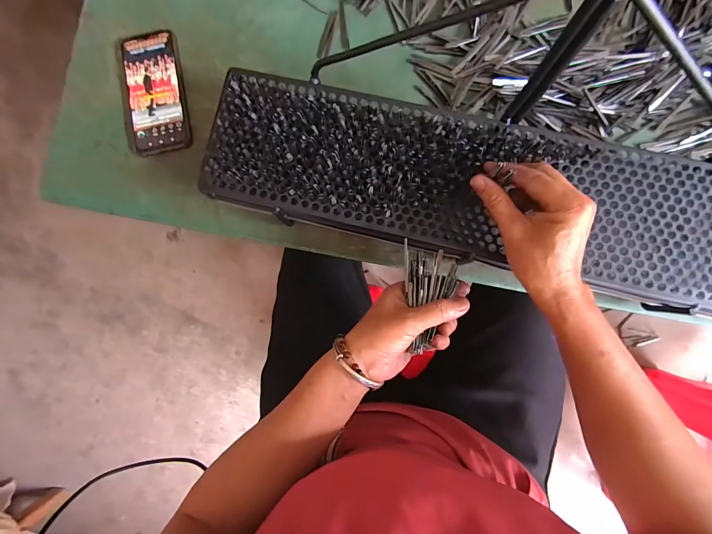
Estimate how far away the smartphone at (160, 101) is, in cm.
44.3
